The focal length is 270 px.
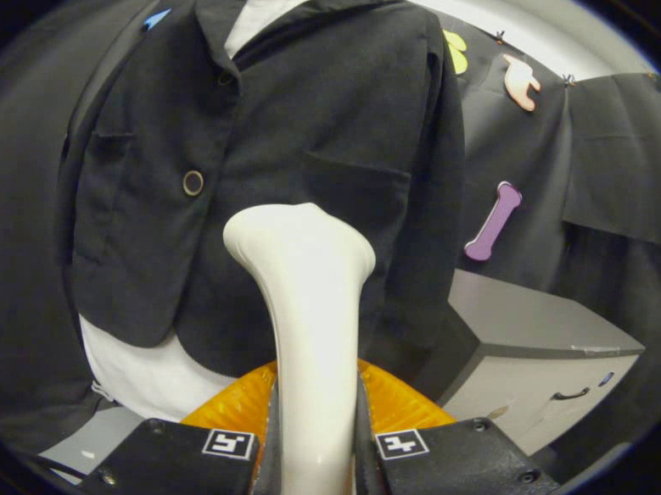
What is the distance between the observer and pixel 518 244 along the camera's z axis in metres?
0.78

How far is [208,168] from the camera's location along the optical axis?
0.21 metres

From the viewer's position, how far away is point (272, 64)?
0.20 m

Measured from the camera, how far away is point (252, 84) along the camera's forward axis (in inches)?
8.03

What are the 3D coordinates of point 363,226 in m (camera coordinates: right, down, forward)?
(0.029, -0.021, 0.238)

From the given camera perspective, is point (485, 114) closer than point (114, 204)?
No

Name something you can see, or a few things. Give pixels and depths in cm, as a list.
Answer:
- white shirt (155, 376): 23.1 cm
- black jacket (282, 164): 21.9 cm
- white garment steamer (307, 317): 11.9 cm
- grey cabinet (535, 360): 21.2 cm
- round button (193, 183): 21.4 cm

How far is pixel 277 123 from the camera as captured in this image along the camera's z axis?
8.37 inches

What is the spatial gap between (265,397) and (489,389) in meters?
0.26

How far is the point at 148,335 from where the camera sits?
0.21 metres

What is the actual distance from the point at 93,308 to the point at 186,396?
0.512ft

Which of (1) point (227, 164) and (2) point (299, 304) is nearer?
(2) point (299, 304)

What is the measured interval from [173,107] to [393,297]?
12.92 inches

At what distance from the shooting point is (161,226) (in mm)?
218

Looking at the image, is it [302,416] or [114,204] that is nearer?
[302,416]

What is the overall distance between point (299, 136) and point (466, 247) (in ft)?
2.41

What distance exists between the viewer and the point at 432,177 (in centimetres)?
27.7

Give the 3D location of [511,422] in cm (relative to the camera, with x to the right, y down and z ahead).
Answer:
(26.6, 28.7, 24.0)
